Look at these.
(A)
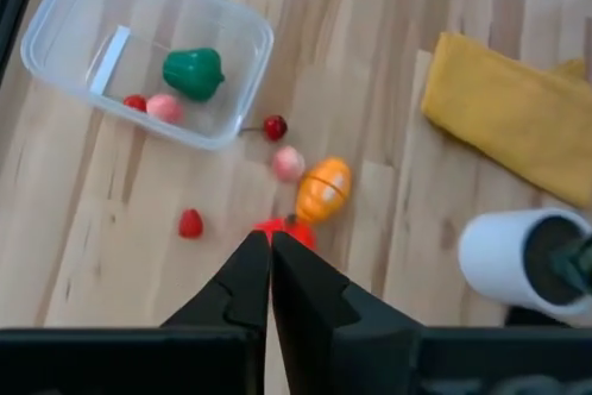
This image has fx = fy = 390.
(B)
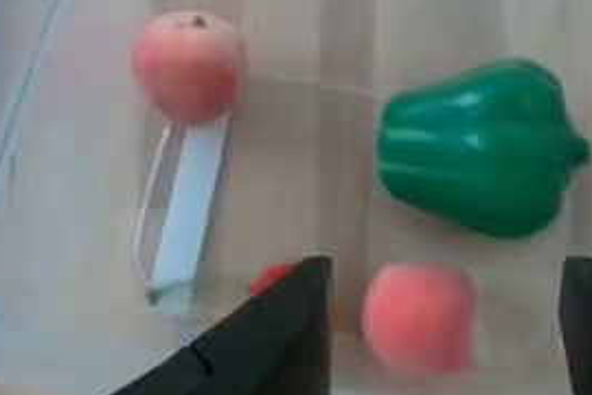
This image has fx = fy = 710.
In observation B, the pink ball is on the right.
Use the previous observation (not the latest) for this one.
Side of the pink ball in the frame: left.
